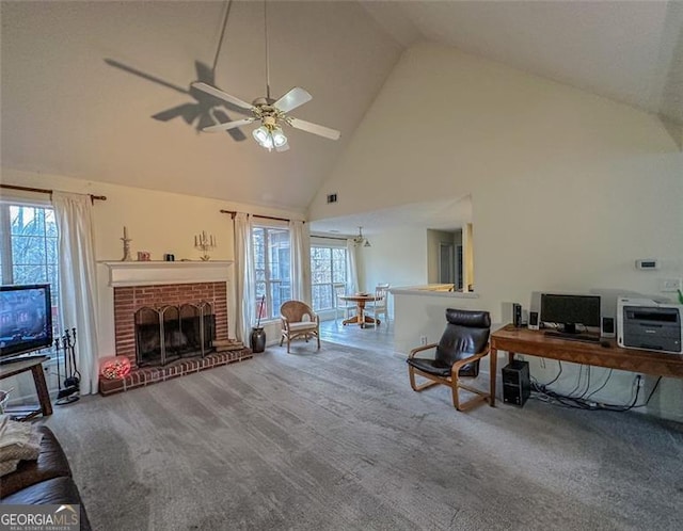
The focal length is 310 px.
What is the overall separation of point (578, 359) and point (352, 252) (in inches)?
258

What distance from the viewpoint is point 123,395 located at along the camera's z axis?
357 centimetres

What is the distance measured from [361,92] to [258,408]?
14.1 feet

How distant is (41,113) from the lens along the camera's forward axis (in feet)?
9.87

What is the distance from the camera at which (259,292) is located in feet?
19.1

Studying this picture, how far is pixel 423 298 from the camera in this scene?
4535 millimetres

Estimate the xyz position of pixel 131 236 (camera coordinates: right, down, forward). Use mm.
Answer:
(-2819, -394, 4129)

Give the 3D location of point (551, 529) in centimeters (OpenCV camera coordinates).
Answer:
(114, 144, 167)

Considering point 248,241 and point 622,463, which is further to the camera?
point 248,241

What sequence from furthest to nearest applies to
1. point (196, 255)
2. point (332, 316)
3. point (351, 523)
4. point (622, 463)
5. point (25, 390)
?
point (332, 316) → point (196, 255) → point (25, 390) → point (622, 463) → point (351, 523)

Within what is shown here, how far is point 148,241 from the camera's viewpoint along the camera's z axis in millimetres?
4277

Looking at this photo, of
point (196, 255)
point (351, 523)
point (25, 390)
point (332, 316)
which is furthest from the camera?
point (332, 316)

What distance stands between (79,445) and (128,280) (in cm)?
205

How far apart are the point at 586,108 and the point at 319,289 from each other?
6.51 m

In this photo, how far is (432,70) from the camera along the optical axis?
3994mm

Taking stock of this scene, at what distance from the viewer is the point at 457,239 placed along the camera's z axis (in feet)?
28.2

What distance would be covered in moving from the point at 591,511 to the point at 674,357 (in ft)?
4.61

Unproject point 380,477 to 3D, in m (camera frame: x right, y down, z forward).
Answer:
(0.27, 1.46, 2.11)

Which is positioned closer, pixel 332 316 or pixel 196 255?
pixel 196 255

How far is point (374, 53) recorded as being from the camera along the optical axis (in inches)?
157

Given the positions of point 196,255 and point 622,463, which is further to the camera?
point 196,255

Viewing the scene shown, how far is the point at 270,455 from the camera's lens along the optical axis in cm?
238

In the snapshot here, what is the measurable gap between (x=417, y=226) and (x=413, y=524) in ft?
20.6
